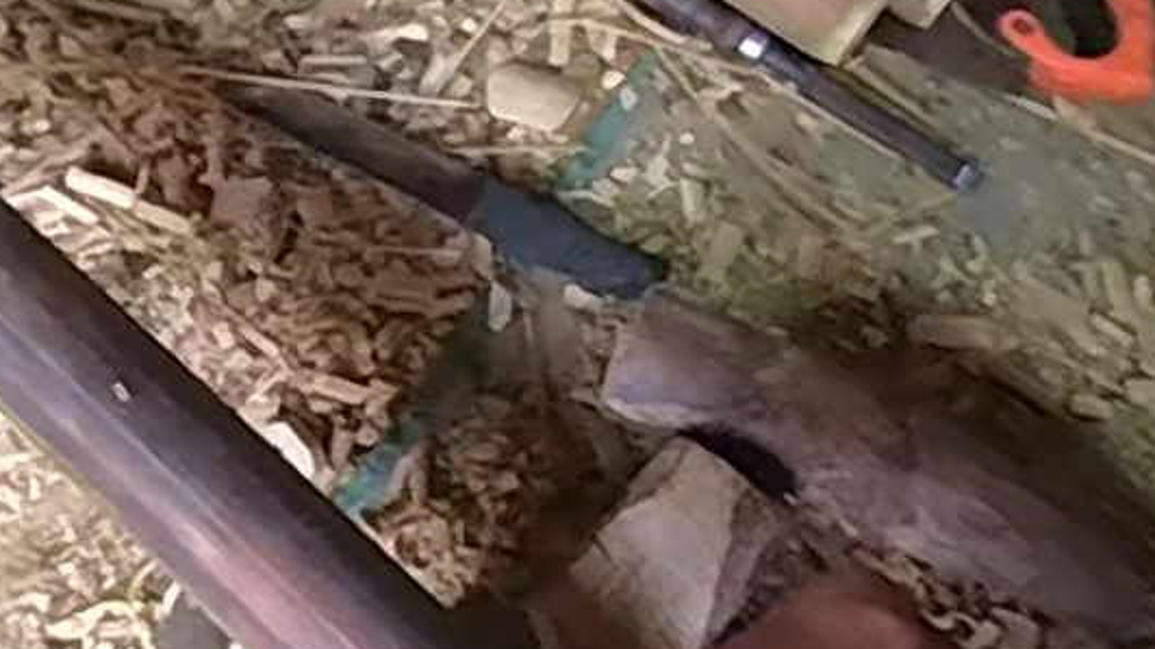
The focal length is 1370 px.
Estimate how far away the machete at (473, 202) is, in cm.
73.1
